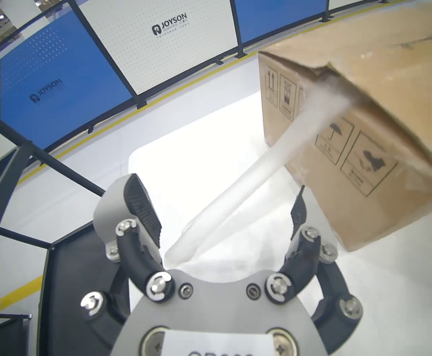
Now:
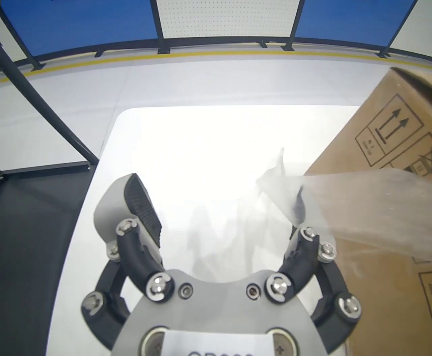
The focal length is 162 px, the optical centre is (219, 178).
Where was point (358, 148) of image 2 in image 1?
[270, 103]
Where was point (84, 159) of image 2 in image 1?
hidden
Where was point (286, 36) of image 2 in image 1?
[235, 47]
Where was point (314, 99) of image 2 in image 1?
hidden
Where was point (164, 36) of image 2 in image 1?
[137, 93]
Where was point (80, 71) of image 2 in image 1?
[81, 149]
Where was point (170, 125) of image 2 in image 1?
[165, 149]
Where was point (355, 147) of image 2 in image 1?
[269, 104]
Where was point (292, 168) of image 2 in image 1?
[256, 138]
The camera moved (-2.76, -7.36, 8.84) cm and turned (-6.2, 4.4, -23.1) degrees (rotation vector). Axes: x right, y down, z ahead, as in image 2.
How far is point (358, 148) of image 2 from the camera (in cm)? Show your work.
Match in image 1: (270, 103)
Lens distortion: too large to triangulate
Depth ≈ 14.2 cm
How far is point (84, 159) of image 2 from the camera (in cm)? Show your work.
Match in image 1: hidden, so can't triangulate
Depth ≈ 101.2 cm
